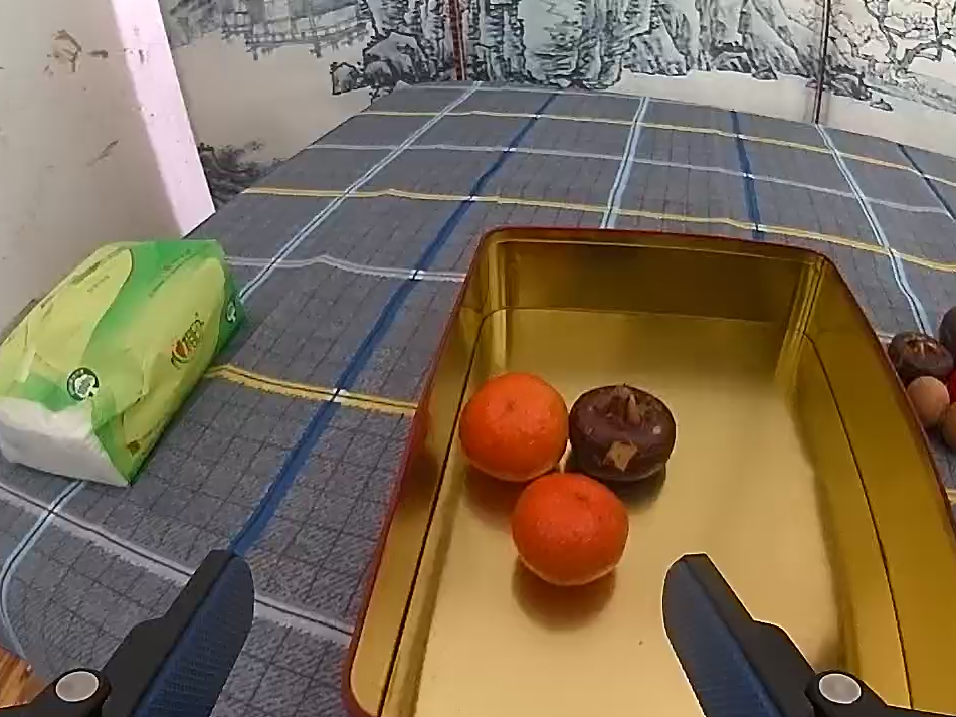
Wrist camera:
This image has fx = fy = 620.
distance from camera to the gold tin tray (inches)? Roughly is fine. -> The distance from the camera to the gold tin tray is 9 inches.
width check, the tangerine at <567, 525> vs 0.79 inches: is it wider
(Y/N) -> Y
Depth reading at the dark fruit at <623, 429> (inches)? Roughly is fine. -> In camera coordinates, the dark fruit at <623, 429> has a depth of 9 inches.
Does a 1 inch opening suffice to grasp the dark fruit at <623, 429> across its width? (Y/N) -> N
